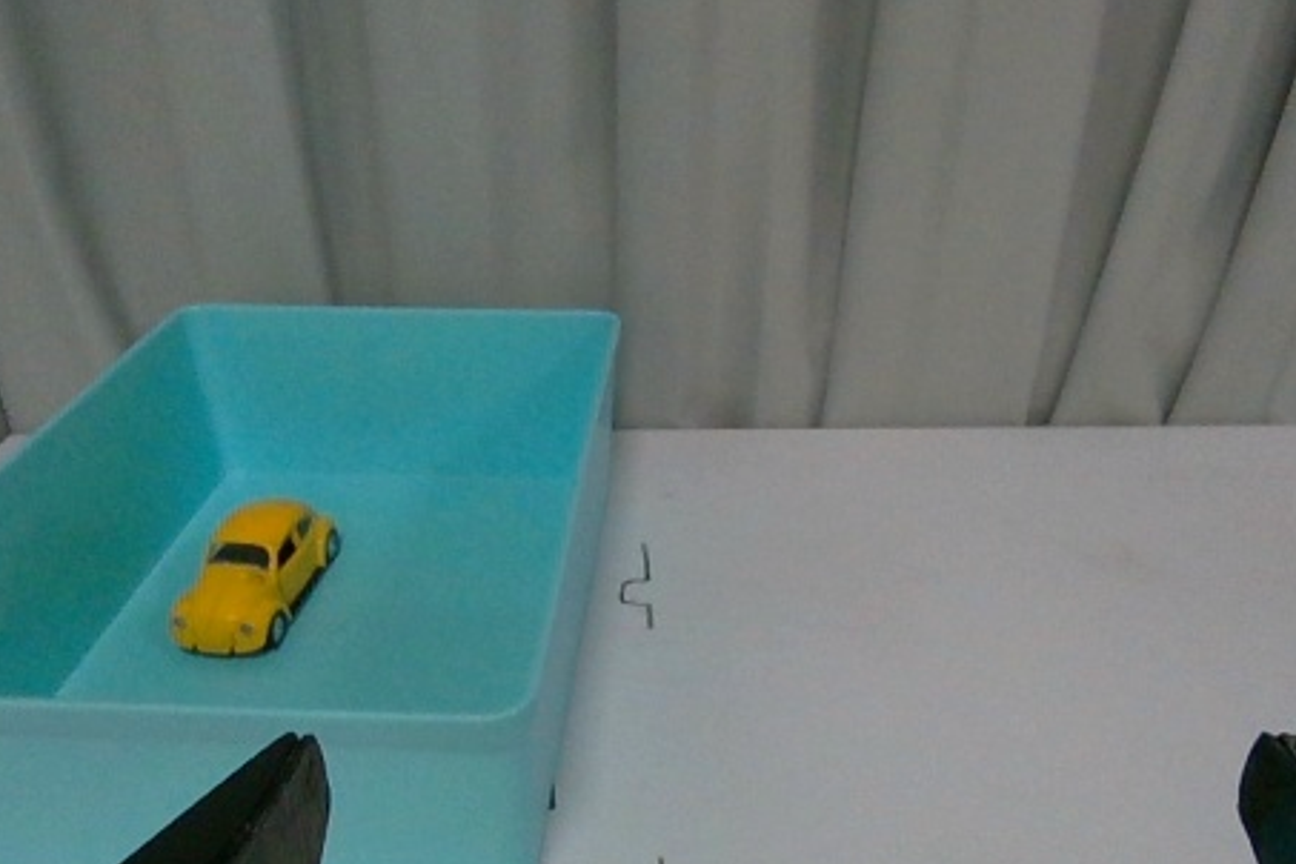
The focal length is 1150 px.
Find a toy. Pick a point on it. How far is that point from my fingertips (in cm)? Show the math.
Where the fingertips would meet: pixel (765, 743), depth ~ 10.2 cm
Toy: pixel (276, 545), depth ~ 51.8 cm
Ahead = object depth - fingertip depth = 51.8 - 10.2 = 41.6 cm
Right of the fingertips ~ -18.6 cm
Down from the fingertips ~ -0.2 cm
Straight-line distance = sqrt(ahead**2 + right**2 + down**2) = sqrt(41.6**2 + (-18.6)**2 + (-0.2)**2) = 45.6 cm
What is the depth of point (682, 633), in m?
0.537
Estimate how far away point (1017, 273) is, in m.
0.589
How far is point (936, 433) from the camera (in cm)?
69.5
